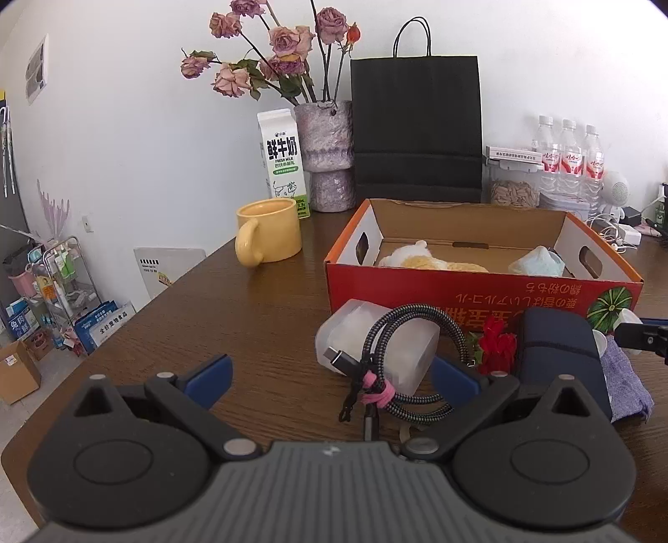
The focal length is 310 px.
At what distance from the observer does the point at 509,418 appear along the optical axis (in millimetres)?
78

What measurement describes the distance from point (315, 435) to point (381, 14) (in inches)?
30.50

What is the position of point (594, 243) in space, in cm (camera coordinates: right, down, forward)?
(33.7, -4.5, 29.3)

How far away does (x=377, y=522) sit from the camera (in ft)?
0.126

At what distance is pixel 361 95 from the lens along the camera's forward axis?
0.530 m

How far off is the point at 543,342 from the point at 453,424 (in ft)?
0.529

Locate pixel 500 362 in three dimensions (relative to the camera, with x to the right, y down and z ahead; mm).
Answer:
(112, 55, 180)

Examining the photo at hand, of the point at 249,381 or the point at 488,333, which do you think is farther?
the point at 249,381

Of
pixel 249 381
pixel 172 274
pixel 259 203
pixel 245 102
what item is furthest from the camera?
pixel 172 274

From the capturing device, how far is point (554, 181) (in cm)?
52.1

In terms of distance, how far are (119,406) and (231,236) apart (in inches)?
35.85

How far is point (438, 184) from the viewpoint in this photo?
22.12 inches

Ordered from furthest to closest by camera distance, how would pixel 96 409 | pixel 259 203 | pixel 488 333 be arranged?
pixel 259 203
pixel 488 333
pixel 96 409

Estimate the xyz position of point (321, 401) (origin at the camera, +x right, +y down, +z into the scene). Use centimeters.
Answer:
(-0.8, 9.5, 22.9)

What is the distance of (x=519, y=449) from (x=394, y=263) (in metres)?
0.286

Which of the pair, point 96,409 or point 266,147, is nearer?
point 96,409

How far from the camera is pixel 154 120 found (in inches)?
31.77

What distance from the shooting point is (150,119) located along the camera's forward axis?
2.652 ft

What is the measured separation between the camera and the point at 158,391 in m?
0.077

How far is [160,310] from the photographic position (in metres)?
0.371

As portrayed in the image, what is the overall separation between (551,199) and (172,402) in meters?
0.651

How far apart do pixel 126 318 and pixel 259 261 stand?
125.8 centimetres

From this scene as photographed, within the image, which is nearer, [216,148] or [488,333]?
[488,333]
